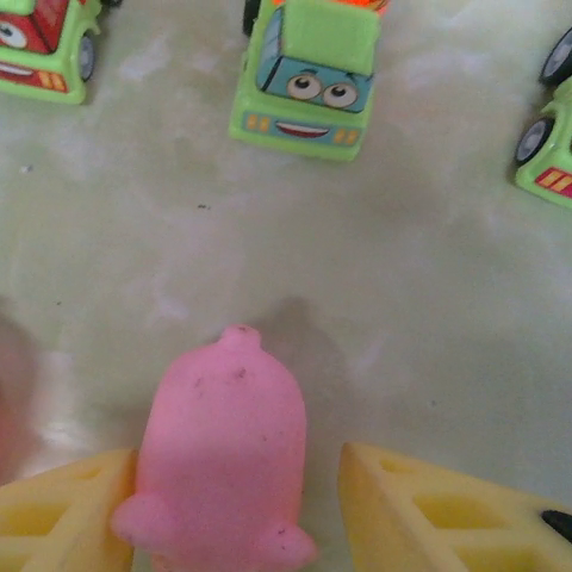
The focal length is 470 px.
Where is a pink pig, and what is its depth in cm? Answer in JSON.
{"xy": [213, 507], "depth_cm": 7.4}
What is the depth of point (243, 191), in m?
0.109
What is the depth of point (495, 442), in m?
0.100
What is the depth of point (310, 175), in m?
0.109
